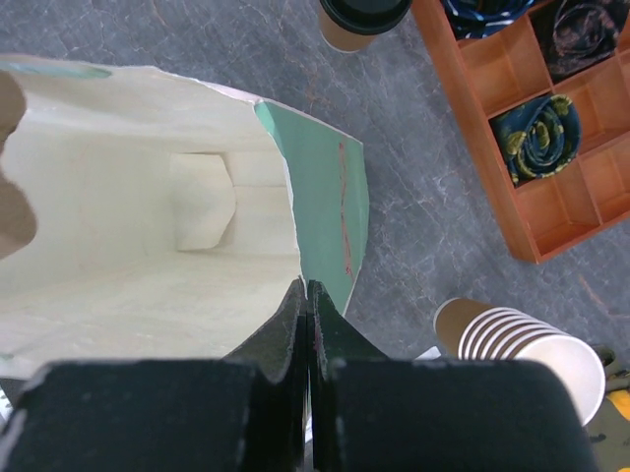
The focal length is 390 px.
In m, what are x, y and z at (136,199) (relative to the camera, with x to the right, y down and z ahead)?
(-0.150, -0.032, 0.325)

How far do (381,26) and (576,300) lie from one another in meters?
0.42

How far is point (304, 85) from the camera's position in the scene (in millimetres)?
426

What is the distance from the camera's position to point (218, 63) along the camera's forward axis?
413 millimetres

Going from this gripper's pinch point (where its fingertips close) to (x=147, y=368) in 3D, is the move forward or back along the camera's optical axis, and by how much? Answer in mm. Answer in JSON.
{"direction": "back", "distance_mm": 115}

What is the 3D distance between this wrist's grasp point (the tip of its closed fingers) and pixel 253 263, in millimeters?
243

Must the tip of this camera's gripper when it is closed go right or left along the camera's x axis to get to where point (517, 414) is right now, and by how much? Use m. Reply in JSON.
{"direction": "right", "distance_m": 0.019}

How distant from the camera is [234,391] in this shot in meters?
0.03

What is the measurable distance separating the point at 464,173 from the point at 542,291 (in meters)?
0.19

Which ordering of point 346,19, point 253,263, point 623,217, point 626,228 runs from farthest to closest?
1. point 626,228
2. point 623,217
3. point 253,263
4. point 346,19

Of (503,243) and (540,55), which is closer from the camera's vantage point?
(540,55)

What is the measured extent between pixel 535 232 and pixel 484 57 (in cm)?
21.9

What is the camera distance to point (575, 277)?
492 mm

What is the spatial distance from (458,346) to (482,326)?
38 millimetres

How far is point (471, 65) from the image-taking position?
0.44 metres

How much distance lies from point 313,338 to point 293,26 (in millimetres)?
414

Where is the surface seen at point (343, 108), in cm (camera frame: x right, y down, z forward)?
(3.4, -14.5, 43.4)

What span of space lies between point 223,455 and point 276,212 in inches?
15.09

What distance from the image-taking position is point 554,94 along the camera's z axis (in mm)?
392

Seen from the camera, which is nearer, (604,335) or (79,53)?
(79,53)

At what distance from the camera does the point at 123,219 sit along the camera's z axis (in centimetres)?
31.1

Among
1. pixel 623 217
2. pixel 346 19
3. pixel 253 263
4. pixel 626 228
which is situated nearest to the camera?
pixel 346 19

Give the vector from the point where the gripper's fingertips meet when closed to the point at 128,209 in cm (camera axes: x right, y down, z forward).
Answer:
(-15.0, -4.3, 16.7)

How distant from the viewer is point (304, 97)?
42.8 cm

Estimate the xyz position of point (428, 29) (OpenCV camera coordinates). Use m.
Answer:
(0.126, -0.226, 0.417)

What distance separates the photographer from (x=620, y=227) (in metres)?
0.49
